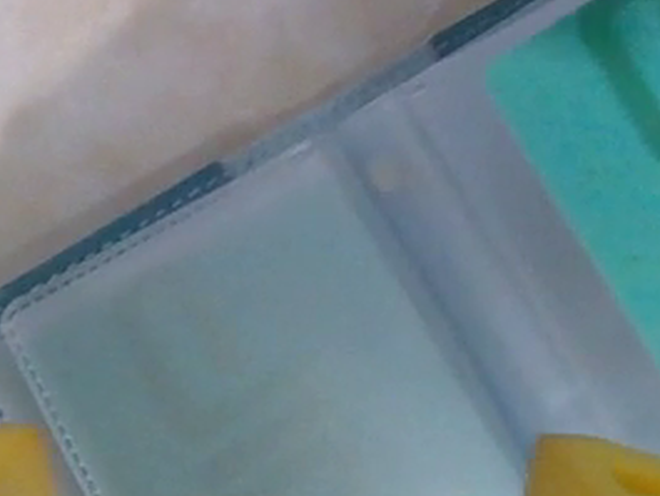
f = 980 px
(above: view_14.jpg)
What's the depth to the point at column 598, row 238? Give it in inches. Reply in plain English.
It's 5.1 inches away.
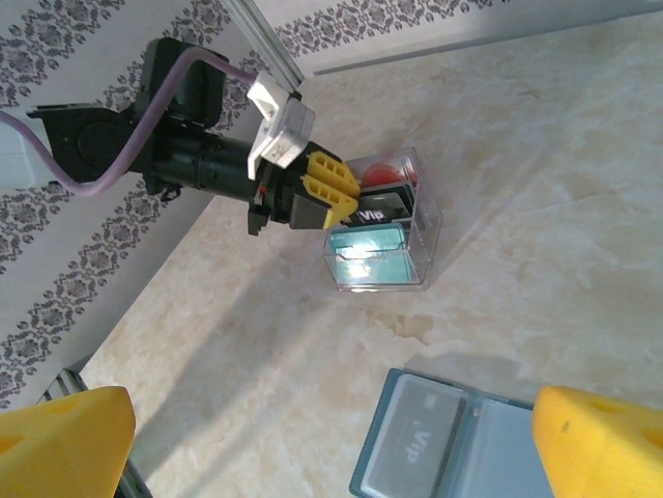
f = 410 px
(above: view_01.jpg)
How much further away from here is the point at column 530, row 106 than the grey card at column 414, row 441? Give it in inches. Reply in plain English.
Approximately 5.8 inches.
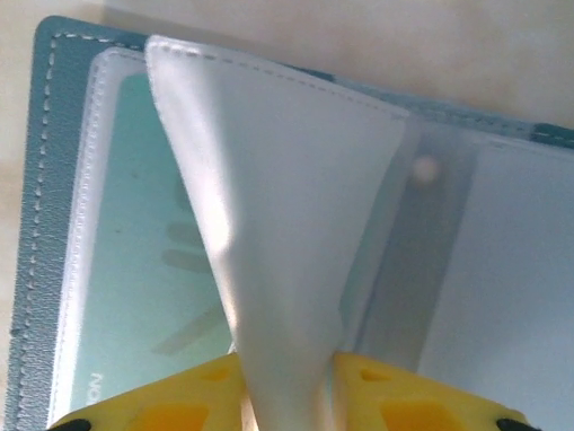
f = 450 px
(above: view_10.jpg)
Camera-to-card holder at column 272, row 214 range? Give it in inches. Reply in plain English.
The camera is 3.5 inches from the card holder at column 272, row 214.
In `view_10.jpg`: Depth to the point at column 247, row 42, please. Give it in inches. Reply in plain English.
The camera is 3.6 inches from the point at column 247, row 42.
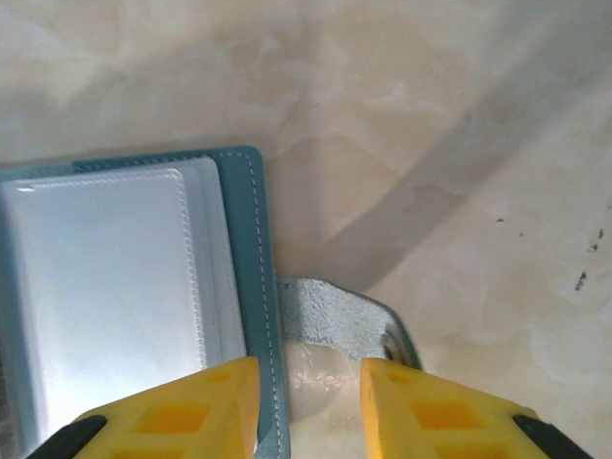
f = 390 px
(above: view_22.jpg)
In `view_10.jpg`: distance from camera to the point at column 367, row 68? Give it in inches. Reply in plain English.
It's 3.6 inches away.
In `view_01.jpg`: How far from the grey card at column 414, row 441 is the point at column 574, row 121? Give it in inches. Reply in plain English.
Roughly 13.7 inches.
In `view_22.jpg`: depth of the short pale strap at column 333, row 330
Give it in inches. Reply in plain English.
Somewhere near 4.8 inches.
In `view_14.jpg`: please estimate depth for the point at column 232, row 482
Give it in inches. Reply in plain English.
Its depth is about 5.5 inches.
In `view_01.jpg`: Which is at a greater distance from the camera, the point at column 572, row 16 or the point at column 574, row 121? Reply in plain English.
The point at column 572, row 16 is further away.
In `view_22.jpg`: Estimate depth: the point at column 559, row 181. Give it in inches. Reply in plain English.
I'd estimate 4.7 inches.
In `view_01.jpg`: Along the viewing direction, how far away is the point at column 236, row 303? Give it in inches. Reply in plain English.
It's roughly 21.4 inches from the lens.
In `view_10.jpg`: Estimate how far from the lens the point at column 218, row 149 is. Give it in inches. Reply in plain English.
It's 3.3 inches away.
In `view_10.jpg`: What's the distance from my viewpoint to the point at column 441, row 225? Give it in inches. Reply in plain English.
I'd estimate 3.8 inches.
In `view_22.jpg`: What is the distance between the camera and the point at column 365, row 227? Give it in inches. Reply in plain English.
4.8 inches.
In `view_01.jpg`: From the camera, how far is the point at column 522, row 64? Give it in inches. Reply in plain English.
Close to 19.9 inches.
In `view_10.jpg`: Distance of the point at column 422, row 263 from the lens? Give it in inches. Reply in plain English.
Maybe 3.9 inches.
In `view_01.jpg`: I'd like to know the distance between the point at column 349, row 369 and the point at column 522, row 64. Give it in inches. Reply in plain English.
Around 16.8 inches.
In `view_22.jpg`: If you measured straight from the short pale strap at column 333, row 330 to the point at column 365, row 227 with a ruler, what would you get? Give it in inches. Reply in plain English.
Best guess: 1.4 inches.
